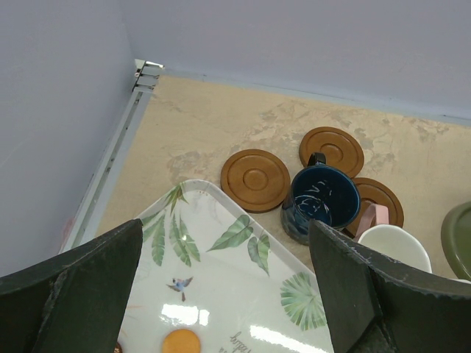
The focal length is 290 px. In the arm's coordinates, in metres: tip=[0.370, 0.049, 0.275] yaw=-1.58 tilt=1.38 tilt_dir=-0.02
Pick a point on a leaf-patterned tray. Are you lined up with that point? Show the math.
Leaf-patterned tray: at (215, 277)
Where the gripper would land if it went straight down: (218, 298)
Offset right in the image ≈ -0.005 m
Offset up in the image ≈ 0.026 m
Image right, in the arm's axes = (cos(yaw), sin(yaw)) = (cos(-1.58), sin(-1.58)) = (-0.009, -1.000)
Image up, in the arm's axes = (-sin(yaw), cos(yaw)) = (1.000, -0.009)
Move = offset right · image right + offset up · image up = -0.005 · (-0.009, -1.000) + 0.026 · (1.000, -0.009) = (0.026, 0.005) m
Target = tip + move = (0.370, 0.049) + (0.026, 0.005) = (0.396, 0.054) m
Distance to move = √(0.026² + 0.005²) = 0.026 m
Lined up (within 0.02 m)? 0.026 ≥ 0.02, so no
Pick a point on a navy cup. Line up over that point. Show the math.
Navy cup: at (322, 194)
Where the gripper would land if it went straight down: (218, 298)
Offset right in the image ≈ 0.143 m
Offset up in the image ≈ 0.134 m
Image right, in the arm's axes = (cos(yaw), sin(yaw)) = (cos(-1.58), sin(-1.58)) = (-0.009, -1.000)
Image up, in the arm's axes = (-sin(yaw), cos(yaw)) = (1.000, -0.009)
Move = offset right · image right + offset up · image up = 0.143 · (-0.009, -1.000) + 0.134 · (1.000, -0.009) = (0.133, -0.144) m
Target = tip + move = (0.370, 0.049) + (0.133, -0.144) = (0.503, -0.095) m
Distance to move = √(0.133² + (-0.144)²) = 0.196 m
Lined up before moving (within 0.02 m)? 0.196 ≥ 0.02, so no
